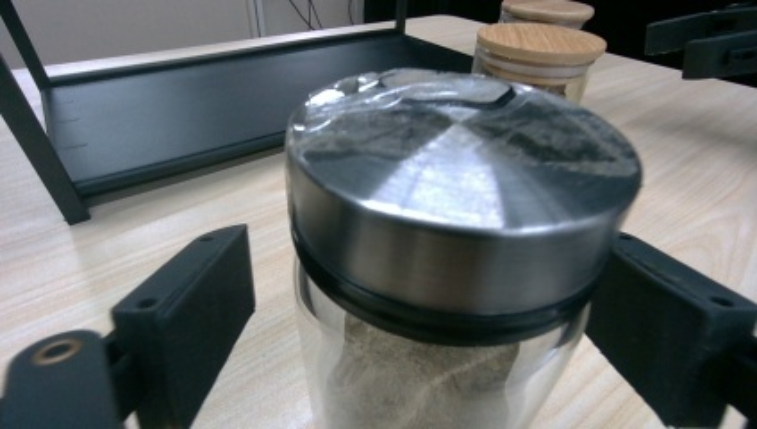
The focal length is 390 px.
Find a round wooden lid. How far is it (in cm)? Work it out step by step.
Pixel: (540, 43)
Edge pixels: (477, 35), (605, 51)
Size in pixels = sqrt((605 - 477)^2 + (51 - 35)^2) = 129 px
True size: about 6.4 cm
Distance from the camera = focal length * true size / size in pixels = 390 * 6.4 / 129 = 19.3 cm
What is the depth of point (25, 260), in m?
0.170
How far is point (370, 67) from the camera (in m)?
0.398
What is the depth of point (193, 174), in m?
0.233
